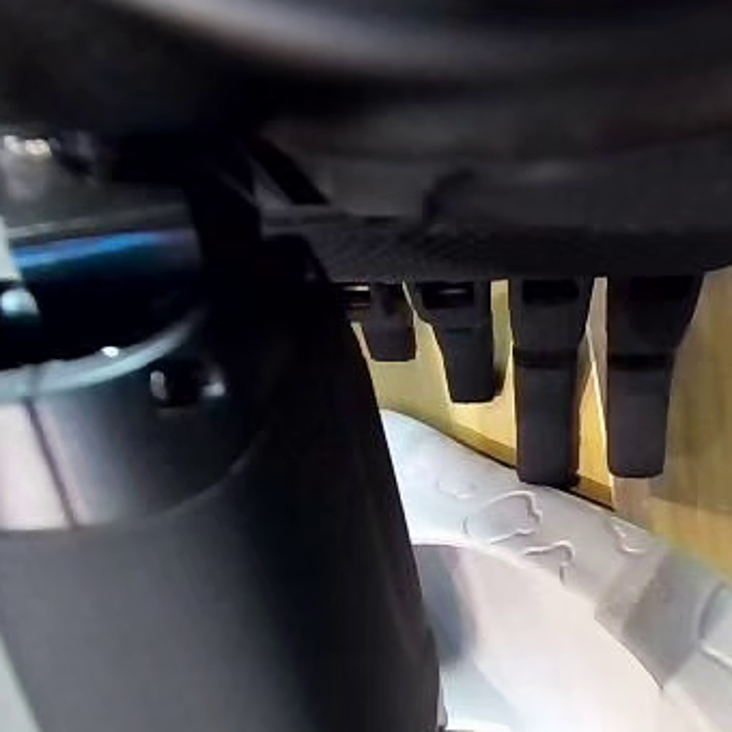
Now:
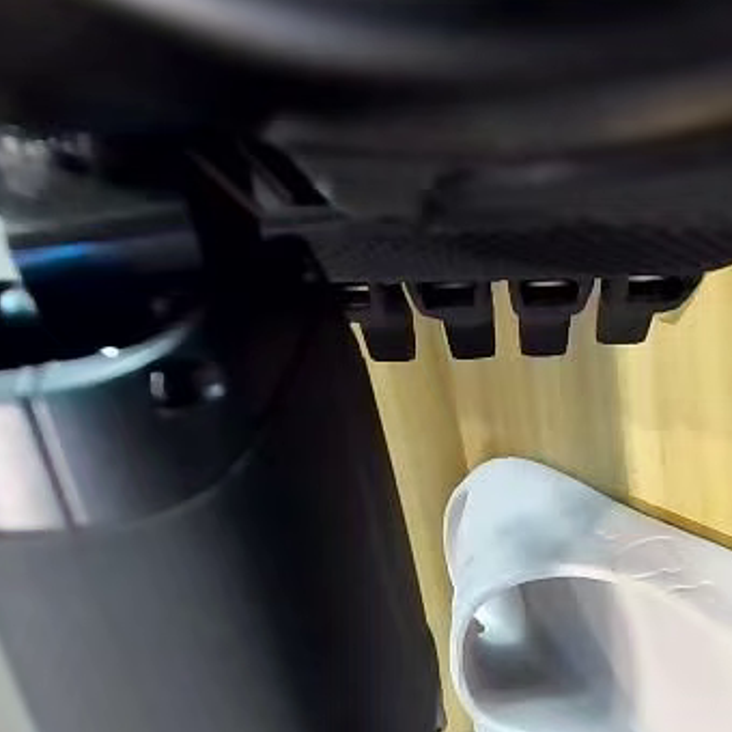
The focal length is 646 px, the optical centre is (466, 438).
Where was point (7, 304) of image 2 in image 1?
on the gripper
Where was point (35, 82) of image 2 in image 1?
on the gripper
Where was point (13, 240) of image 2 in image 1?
on the gripper
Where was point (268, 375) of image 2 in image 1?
on the gripper
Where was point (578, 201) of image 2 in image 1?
on the gripper
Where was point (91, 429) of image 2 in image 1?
on the gripper
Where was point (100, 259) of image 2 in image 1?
on the gripper
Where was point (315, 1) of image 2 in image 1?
on the gripper
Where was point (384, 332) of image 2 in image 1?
on the gripper
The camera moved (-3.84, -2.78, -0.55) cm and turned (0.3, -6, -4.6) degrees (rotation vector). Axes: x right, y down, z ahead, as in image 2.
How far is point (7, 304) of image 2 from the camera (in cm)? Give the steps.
Match in image 1: it moves with the camera, so can't triangulate
Depth by eye ≈ 5.6 cm
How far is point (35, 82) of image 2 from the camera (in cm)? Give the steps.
Match in image 1: it moves with the camera, so can't triangulate
Depth by eye ≈ 4.8 cm
